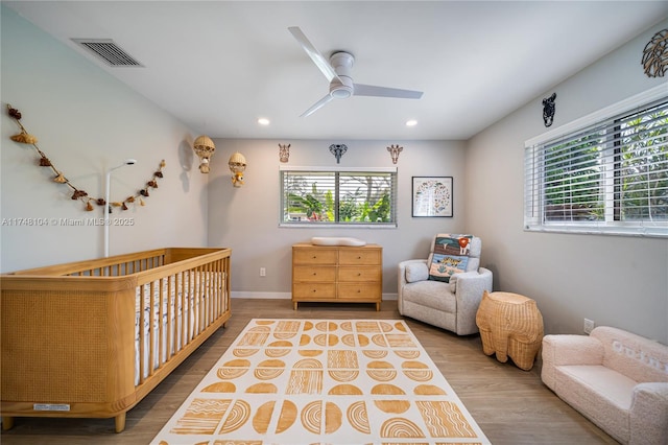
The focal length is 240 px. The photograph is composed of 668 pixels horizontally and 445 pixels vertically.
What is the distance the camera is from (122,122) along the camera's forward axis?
2.16m

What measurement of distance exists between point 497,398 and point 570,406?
1.38ft

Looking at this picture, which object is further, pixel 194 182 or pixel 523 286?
pixel 194 182

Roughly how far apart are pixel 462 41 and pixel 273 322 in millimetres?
3011

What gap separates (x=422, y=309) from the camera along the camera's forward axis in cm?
269

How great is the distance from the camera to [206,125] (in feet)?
10.2

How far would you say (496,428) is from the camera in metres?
1.38

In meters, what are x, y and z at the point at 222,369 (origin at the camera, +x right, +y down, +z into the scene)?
(-0.86, 1.14, 1.87)

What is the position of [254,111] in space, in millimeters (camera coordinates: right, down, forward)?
(-885, -1233, 2680)

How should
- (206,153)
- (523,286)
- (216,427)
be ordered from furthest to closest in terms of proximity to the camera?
(206,153) > (523,286) > (216,427)

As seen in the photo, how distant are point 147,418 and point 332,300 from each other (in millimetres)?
2043

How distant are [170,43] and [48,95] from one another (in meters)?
0.88

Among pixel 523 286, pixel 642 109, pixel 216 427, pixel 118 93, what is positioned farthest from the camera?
pixel 523 286

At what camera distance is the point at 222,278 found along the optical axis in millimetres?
2531

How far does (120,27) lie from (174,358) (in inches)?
87.1

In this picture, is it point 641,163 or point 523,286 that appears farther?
point 523,286

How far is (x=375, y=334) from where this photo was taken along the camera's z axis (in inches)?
97.0

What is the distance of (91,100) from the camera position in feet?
6.20

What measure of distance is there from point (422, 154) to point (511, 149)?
1.15 m

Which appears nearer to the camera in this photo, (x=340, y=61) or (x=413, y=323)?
(x=340, y=61)

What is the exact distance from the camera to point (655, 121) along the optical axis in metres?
1.53

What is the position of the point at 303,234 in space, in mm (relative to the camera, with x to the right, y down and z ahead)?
(-457, 178, 3590)

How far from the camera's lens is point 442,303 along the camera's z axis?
251 cm
